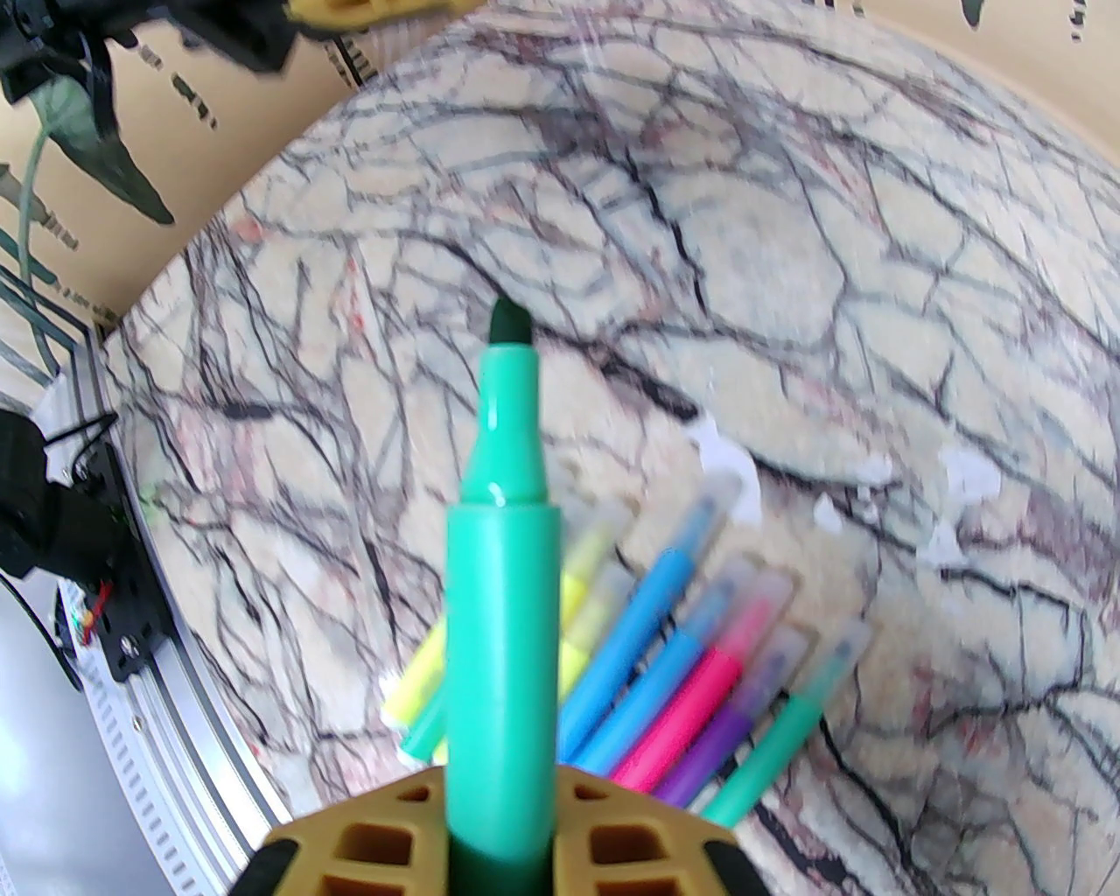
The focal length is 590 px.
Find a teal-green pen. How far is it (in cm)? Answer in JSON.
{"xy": [503, 524], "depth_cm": 6.3}
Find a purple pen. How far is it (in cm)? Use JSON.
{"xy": [783, 651], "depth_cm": 18.9}
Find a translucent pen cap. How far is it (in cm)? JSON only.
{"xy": [842, 651], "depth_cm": 18.6}
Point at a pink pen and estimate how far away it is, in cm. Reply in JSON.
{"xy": [705, 689], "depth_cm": 19.0}
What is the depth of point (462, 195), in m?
0.355
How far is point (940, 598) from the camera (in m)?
0.177
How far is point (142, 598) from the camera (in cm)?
30.7
